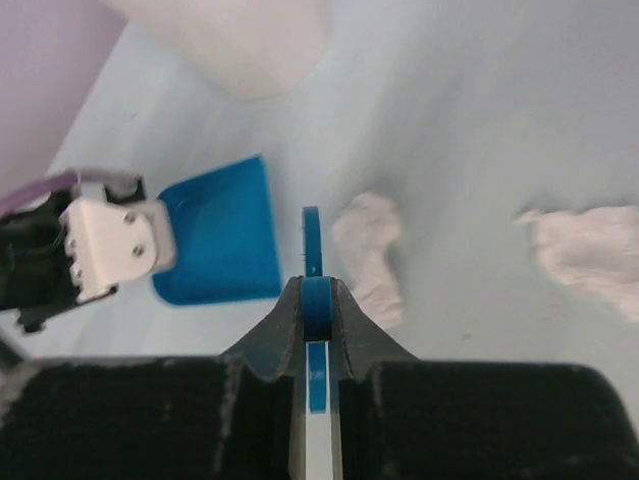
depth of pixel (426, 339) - 0.33 metres
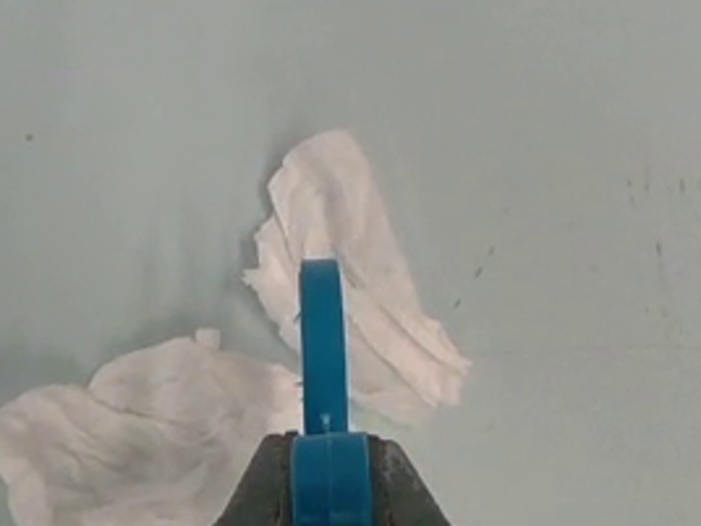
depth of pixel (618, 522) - 0.34 metres
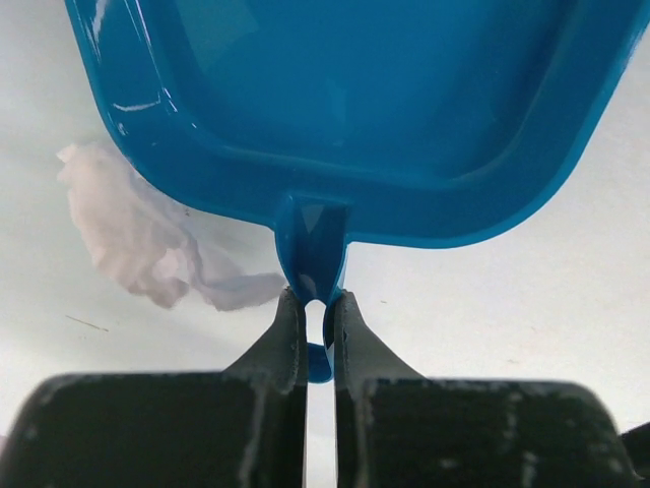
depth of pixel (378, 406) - 0.03 metres
